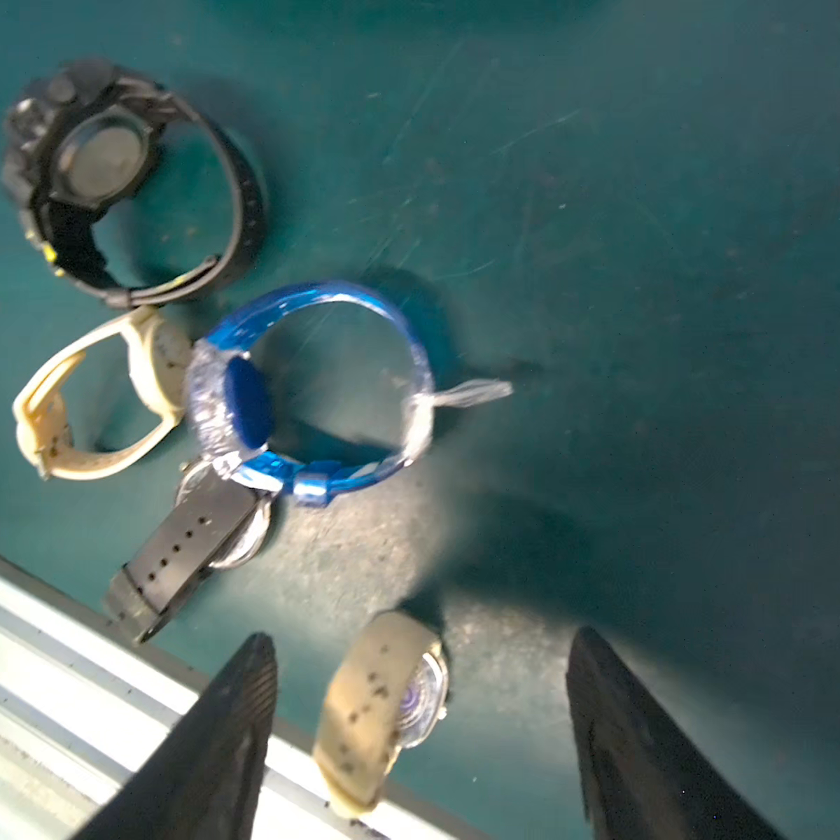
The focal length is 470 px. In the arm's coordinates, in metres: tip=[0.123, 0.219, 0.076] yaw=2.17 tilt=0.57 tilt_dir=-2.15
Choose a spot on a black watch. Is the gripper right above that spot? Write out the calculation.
Black watch: pixel (86, 120)
Where the gripper would land: (458, 576)
Error right in the image ~ -0.116 m
Error up in the image ~ 0.140 m
Image right, in the arm's axes = (cos(yaw), sin(yaw)) = (cos(2.17), sin(2.17)) = (-0.564, 0.826)
Image up, in the arm's axes = (-sin(yaw), cos(yaw)) = (-0.826, -0.564)
Move = error right * image right + error up * image up = -0.116 * (-0.564, 0.826) + 0.140 * (-0.826, -0.564) = (-0.050, -0.175) m
Goal = tip + move = (0.123, 0.219) + (-0.050, -0.175) = (0.073, 0.044) m
Distance to move = sqrt((-0.050)**2 + (-0.175)**2) = 0.182 m
Lined up (within 0.02 m)? 0.182 >= 0.02, so no
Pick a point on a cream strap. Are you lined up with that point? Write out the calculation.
Cream strap: pixel (156, 342)
Where the gripper would land: (458, 576)
Error right in the image ~ -0.106 m
Error up in the image ~ 0.075 m
Image right, in the arm's axes = (cos(yaw), sin(yaw)) = (cos(2.17), sin(2.17)) = (-0.564, 0.826)
Image up, in the arm's axes = (-sin(yaw), cos(yaw)) = (-0.826, -0.564)
Move = error right * image right + error up * image up = -0.106 * (-0.564, 0.826) + 0.075 * (-0.826, -0.564) = (-0.002, -0.130) m
Goal = tip + move = (0.123, 0.219) + (-0.002, -0.130) = (0.121, 0.089) m
Distance to move = sqrt((-0.002)**2 + (-0.130)**2) = 0.130 m
Lined up (within 0.02 m)? 0.130 >= 0.02, so no
